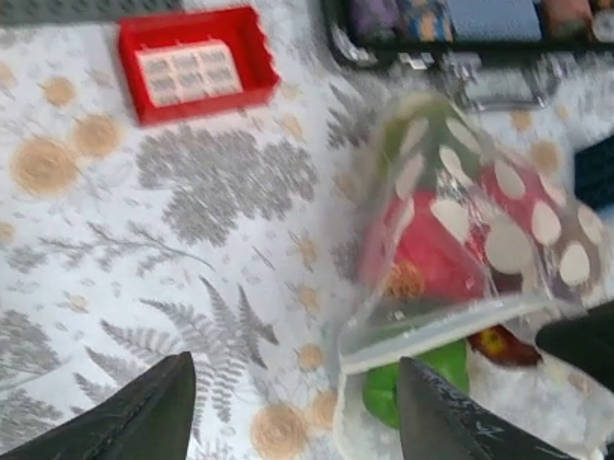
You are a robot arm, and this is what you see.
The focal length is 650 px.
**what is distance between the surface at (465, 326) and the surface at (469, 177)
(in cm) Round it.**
Approximately 10 cm

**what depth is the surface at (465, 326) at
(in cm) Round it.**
Approximately 34 cm

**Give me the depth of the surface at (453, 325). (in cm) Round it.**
Approximately 34 cm

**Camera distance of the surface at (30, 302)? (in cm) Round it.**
Approximately 41 cm

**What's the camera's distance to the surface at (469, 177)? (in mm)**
Approximately 401 mm

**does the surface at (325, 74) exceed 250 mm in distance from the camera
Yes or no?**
Yes

